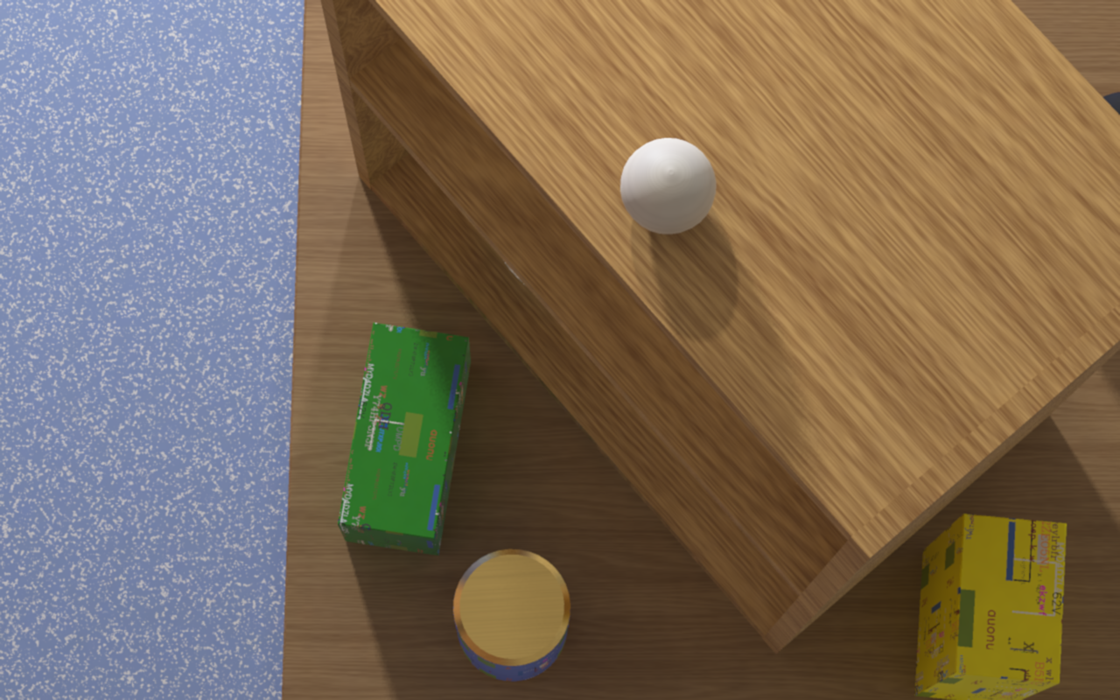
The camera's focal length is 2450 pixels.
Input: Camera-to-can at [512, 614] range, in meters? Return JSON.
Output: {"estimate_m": 1.54}
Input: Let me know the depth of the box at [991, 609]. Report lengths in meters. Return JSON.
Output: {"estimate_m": 1.50}
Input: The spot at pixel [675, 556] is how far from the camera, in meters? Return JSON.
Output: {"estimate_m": 1.67}
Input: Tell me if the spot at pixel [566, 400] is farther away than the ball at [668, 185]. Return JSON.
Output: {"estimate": true}
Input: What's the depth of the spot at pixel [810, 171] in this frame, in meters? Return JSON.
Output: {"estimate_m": 1.25}
